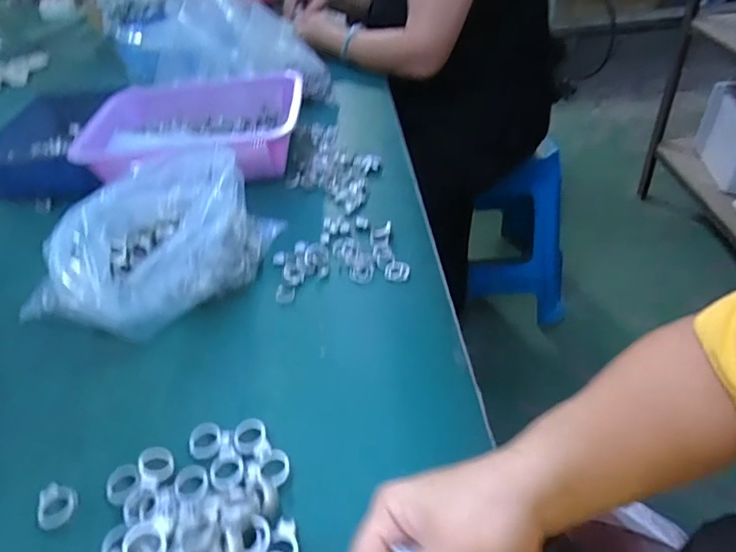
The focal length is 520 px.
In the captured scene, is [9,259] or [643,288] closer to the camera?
[9,259]

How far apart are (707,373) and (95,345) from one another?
1.698 ft

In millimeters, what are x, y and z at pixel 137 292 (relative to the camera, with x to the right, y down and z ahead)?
(-233, 16, 529)

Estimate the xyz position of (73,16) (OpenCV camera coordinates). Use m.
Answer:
(-0.853, -0.751, 1.520)

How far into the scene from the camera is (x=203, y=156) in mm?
594

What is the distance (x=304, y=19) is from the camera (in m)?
1.076

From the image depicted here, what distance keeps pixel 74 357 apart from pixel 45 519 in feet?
0.563

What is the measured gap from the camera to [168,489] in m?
0.384

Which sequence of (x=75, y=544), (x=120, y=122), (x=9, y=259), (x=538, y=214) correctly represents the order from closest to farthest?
(x=75, y=544) < (x=9, y=259) < (x=120, y=122) < (x=538, y=214)

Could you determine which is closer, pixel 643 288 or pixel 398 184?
pixel 398 184

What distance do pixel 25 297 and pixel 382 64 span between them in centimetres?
72.5

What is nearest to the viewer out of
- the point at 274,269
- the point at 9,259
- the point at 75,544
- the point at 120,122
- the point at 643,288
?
the point at 75,544

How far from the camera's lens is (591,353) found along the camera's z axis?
4.441 feet

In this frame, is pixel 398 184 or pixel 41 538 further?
pixel 398 184

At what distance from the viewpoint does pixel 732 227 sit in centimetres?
133.7

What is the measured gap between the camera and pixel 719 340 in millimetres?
300

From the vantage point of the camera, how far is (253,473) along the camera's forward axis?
0.399 metres

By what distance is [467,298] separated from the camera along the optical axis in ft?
4.624

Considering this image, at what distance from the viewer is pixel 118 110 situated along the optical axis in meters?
0.808

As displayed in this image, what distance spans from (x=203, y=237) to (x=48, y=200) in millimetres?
354

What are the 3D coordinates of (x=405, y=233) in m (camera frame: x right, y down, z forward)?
(0.043, -0.049, 0.606)

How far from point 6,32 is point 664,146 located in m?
1.872

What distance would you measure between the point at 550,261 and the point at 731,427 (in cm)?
108.6
